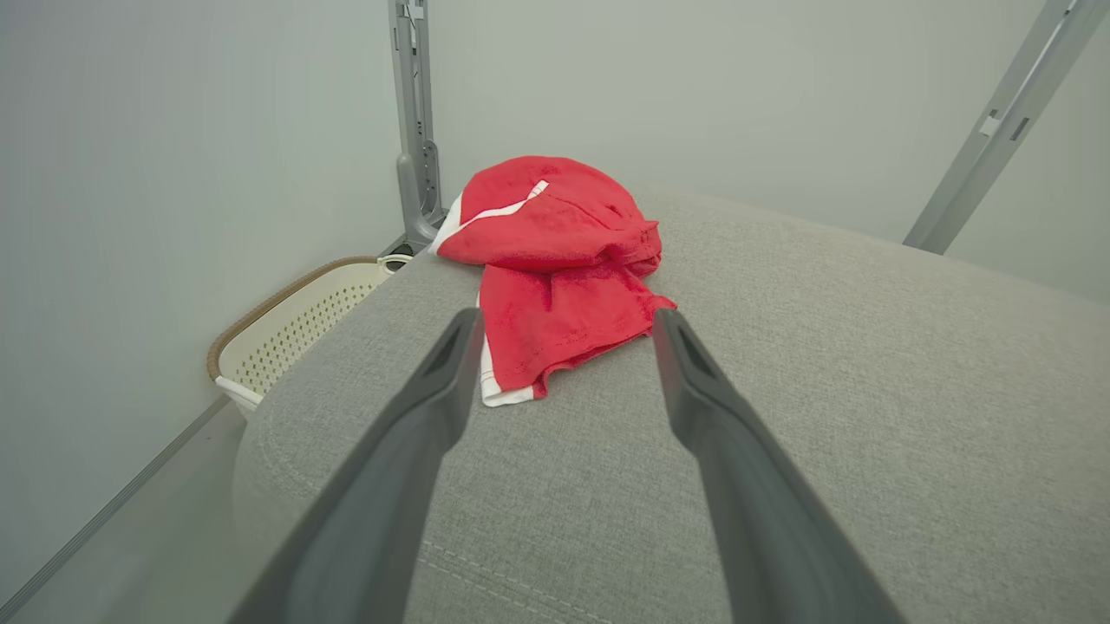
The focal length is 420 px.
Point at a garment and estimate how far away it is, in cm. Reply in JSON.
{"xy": [545, 222], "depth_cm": 34.8}
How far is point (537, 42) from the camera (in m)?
0.764
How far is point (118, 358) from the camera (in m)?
0.409
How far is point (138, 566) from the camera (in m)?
0.439
